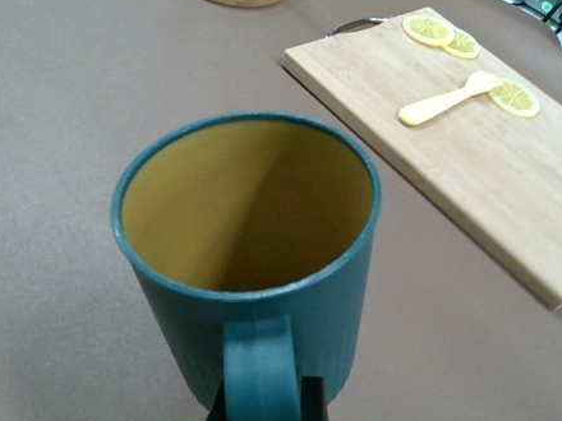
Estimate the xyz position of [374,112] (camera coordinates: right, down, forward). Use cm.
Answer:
(8.5, -8.7, 44.6)

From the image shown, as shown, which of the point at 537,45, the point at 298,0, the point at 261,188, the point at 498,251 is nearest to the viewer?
the point at 261,188

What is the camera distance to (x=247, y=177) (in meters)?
0.200

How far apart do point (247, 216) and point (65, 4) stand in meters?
0.379

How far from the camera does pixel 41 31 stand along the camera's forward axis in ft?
1.469

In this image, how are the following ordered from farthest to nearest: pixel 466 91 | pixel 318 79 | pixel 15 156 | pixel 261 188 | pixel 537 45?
1. pixel 537 45
2. pixel 466 91
3. pixel 318 79
4. pixel 15 156
5. pixel 261 188

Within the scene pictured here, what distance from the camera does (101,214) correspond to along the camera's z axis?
33.8 cm

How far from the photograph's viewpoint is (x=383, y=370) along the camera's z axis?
0.305m

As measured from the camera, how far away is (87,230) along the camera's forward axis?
0.328 meters

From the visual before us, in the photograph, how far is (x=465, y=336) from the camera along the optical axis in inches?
13.13

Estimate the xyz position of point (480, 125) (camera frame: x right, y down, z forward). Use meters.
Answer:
(0.191, -0.081, 0.468)

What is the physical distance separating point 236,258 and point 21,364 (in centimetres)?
13.9

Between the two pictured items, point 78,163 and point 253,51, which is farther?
point 253,51

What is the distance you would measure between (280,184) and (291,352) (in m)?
0.090

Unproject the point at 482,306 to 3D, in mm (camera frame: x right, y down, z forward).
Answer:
(148, 71, 353)

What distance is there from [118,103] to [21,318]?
19.5 centimetres

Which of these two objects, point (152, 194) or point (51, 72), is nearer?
point (152, 194)

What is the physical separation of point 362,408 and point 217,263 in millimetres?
137

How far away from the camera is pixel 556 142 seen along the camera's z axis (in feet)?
1.572

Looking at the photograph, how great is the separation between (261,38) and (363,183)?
1.250 feet

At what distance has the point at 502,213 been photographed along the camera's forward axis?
1.303 ft

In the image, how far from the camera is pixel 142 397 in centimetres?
26.7

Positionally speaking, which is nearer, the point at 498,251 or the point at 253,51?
the point at 498,251
